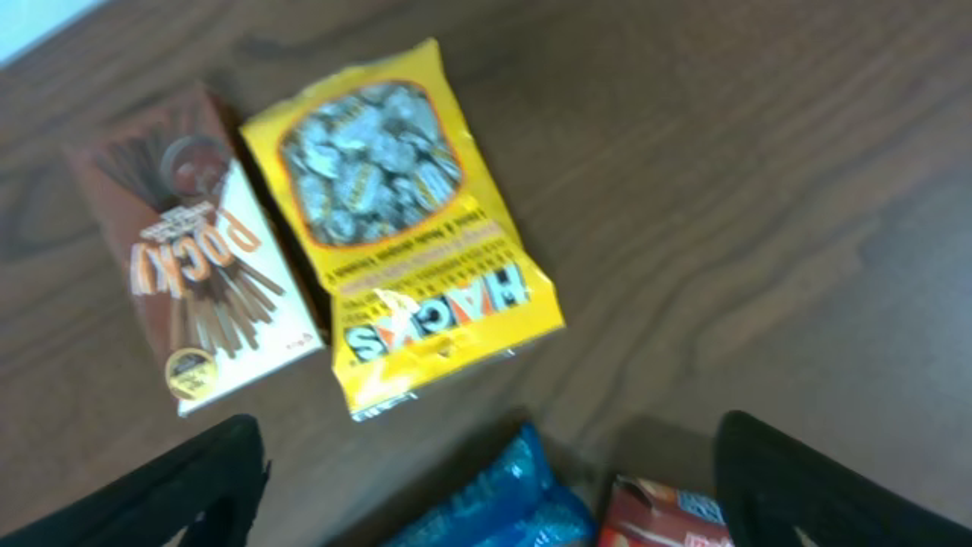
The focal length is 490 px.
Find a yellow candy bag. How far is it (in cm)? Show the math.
Location: (383, 187)
Endpoints: (324, 79), (460, 367)
Size in the image = √((460 − 324)² + (367 − 79)²) = 318 px
Real size ≈ 16.3 cm
Distance = focal length × real size / size in the image = 490 × 16.3 / 318 = 25.1 cm
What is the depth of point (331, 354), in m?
0.260
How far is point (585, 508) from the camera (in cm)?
23.3
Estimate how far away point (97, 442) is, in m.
0.262
